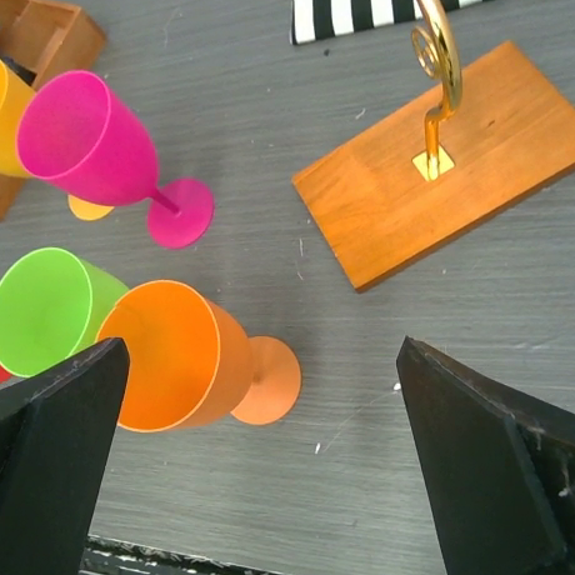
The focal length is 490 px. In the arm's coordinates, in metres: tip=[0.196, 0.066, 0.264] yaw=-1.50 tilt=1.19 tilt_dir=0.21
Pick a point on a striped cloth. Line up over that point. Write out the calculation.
Striped cloth: at (326, 11)
Going straight down, the gripper lands at: (377, 403)
Offset right in the picture ≈ -0.020 m
Offset up in the picture ≈ 0.376 m
Picture right, in the arm's axes = (cos(yaw), sin(yaw)) = (cos(-1.50), sin(-1.50)) = (0.071, -0.997)
Picture up, in the arm's axes = (-sin(yaw), cos(yaw)) = (0.997, 0.071)
Move = offset right × picture right + offset up × picture up = -0.020 × (0.071, -0.997) + 0.376 × (0.997, 0.071) = (0.373, 0.047) m
Goal = tip + move = (0.196, 0.066) + (0.373, 0.047) = (0.569, 0.113) m
Distance to move = √(0.373² + 0.047²) = 0.376 m
Lined up already (within 0.02 m)? 0.376 ≥ 0.02, so no
